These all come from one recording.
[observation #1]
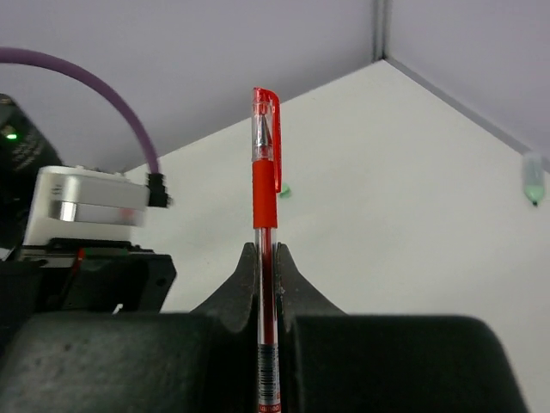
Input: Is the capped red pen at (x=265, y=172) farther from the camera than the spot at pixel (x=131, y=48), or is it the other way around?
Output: The spot at pixel (x=131, y=48).
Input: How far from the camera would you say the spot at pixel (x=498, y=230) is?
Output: 46.9 cm.
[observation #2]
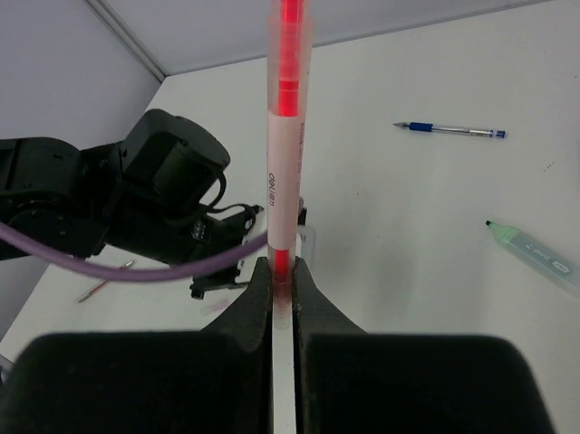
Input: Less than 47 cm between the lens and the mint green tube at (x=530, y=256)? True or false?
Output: True.
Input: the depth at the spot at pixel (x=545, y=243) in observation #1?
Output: 44.4 cm.
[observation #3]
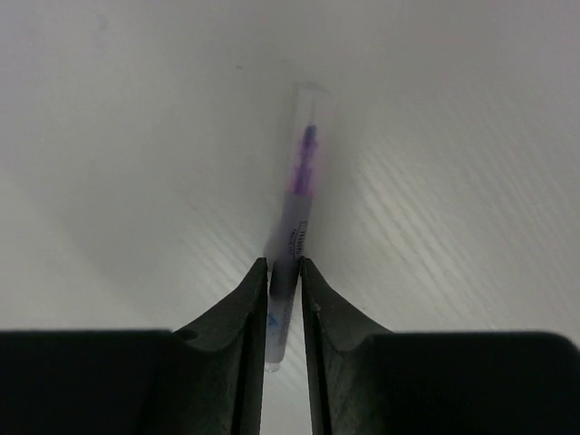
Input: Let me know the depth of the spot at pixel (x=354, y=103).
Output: 13.6 cm.
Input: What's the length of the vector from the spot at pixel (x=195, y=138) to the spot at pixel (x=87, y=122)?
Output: 4.6 cm.
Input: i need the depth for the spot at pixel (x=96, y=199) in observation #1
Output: 16.9 cm.
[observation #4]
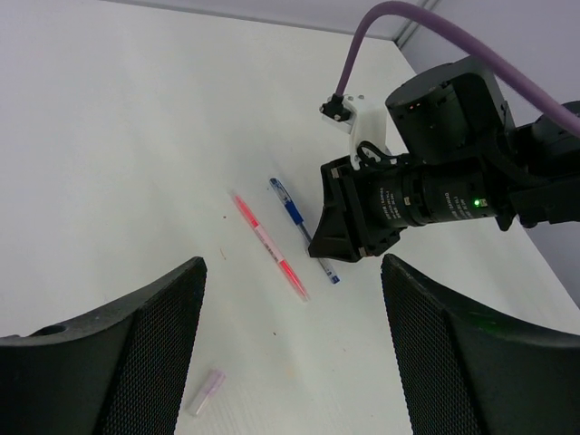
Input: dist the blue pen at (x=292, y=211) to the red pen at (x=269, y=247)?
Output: 6.1 cm.
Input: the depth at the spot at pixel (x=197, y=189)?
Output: 40.1 cm.
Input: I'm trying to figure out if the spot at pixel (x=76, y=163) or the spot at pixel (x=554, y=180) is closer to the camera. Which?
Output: The spot at pixel (x=554, y=180).
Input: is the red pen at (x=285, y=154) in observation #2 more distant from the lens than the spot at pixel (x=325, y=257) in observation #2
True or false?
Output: False.
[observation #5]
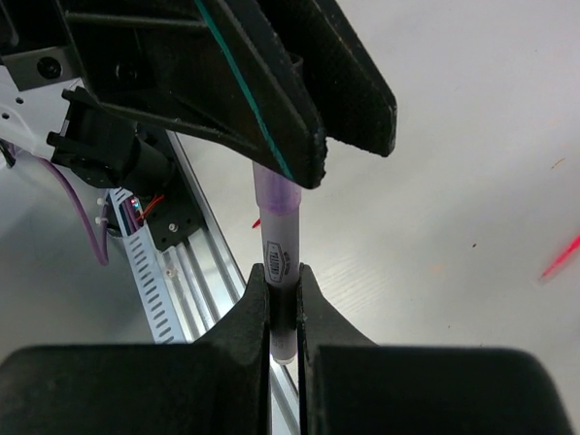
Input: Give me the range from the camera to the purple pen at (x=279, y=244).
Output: 10.9 cm.
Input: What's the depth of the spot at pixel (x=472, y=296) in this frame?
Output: 31.5 cm.
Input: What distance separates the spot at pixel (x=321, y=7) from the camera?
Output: 7.1 cm.
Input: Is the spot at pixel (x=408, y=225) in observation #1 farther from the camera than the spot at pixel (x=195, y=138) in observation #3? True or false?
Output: True.
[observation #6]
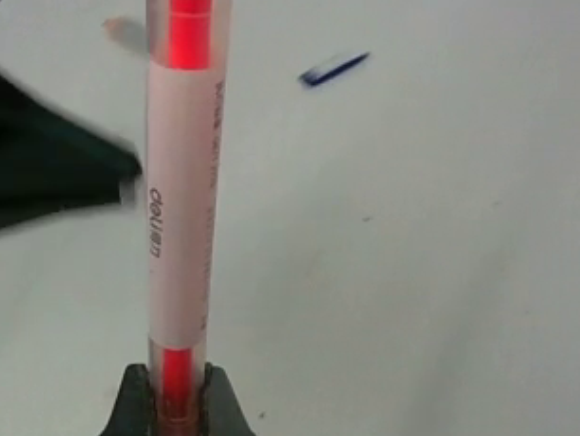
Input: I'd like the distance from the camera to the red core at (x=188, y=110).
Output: 9.2 cm.
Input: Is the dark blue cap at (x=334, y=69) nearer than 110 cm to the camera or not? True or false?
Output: True.
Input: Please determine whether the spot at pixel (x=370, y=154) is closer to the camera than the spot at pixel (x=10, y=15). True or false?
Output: True.
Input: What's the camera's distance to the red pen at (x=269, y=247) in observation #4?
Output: 40.0 cm.
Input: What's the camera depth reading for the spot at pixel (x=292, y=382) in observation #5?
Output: 35.3 cm.
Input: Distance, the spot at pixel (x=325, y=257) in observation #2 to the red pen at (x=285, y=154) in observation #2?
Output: 35.2 cm.
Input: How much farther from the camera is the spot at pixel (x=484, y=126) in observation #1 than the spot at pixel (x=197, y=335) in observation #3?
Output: 51.9 cm.
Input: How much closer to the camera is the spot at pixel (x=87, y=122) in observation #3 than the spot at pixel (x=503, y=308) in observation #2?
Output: 18.0 cm.
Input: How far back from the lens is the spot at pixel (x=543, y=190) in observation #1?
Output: 49.1 cm.
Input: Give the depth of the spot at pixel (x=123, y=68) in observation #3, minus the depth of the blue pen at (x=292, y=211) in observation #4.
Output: -29.8 cm.
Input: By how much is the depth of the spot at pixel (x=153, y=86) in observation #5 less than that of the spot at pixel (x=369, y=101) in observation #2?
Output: 43.3 cm.
